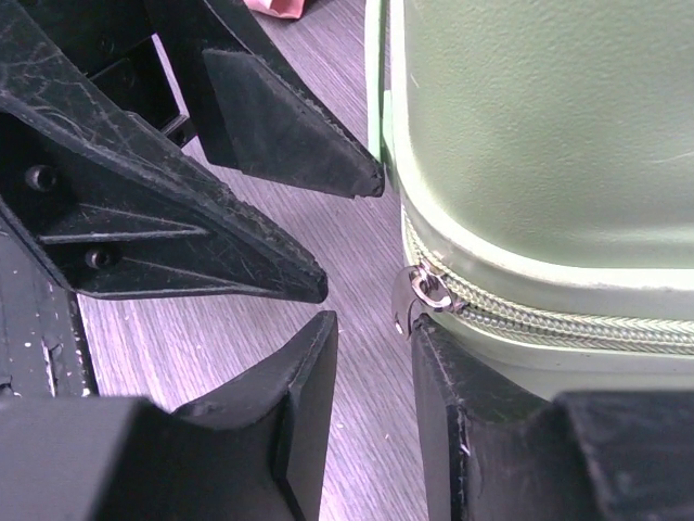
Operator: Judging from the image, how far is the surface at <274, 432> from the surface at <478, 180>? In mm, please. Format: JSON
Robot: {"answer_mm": 56}
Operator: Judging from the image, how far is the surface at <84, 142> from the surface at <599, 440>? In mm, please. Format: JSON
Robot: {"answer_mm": 116}
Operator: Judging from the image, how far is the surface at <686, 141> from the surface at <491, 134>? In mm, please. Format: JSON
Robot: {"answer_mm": 29}
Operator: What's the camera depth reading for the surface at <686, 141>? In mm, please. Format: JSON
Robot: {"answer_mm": 67}
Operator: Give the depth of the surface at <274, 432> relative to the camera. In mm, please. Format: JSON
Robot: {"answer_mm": 65}
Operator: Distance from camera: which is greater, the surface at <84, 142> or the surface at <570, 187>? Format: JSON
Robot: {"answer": "surface at <84, 142>"}
